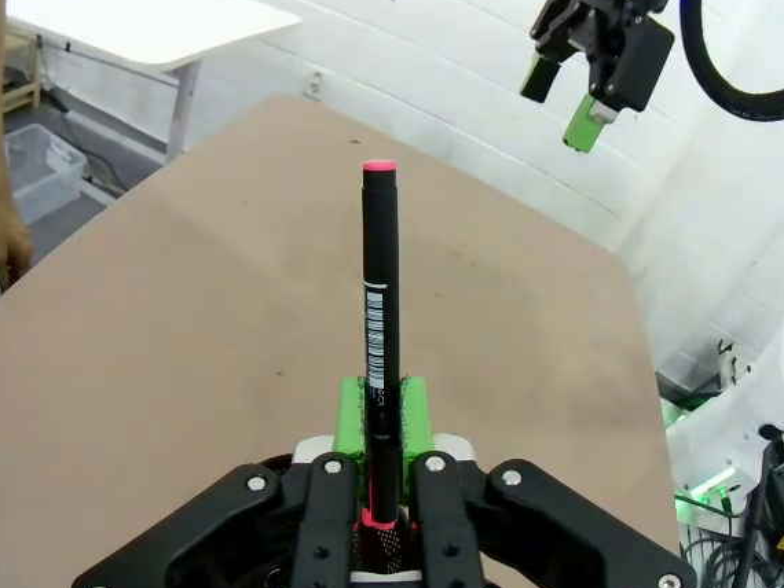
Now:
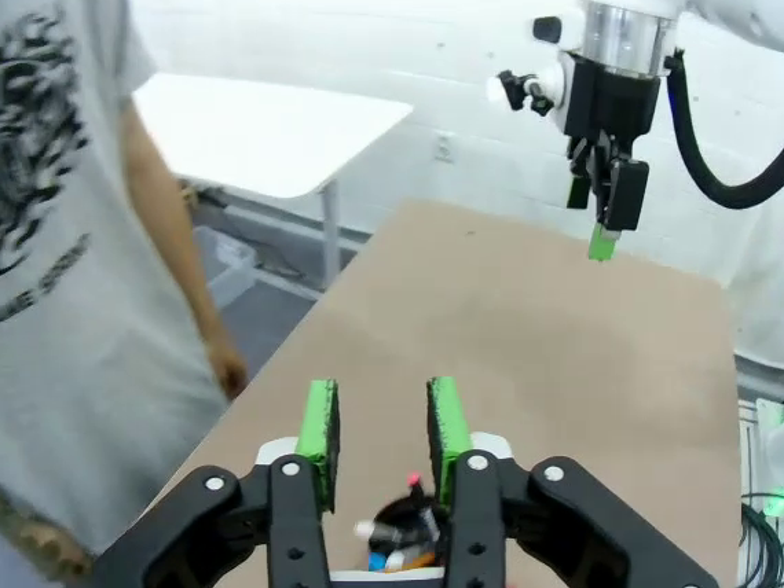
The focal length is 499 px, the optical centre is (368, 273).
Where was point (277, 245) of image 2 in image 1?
[112, 161]
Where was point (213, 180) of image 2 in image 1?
[60, 34]
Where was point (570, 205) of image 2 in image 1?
[525, 93]
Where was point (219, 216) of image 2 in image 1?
[58, 119]
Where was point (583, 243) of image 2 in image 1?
[480, 184]
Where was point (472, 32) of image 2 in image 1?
out of view
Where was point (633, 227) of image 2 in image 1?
[643, 108]
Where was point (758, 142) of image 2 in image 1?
[648, 150]
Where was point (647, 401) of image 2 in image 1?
[562, 368]
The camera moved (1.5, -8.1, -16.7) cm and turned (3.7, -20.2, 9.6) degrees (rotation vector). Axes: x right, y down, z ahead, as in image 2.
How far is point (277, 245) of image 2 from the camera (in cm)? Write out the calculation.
Match in image 1: (112, 161)
Lens distortion: too large to triangulate
Depth by eye: about 224.1 cm
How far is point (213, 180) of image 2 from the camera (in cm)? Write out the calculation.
Match in image 1: (60, 34)
Lens distortion: too large to triangulate
Depth by eye: about 93.6 cm
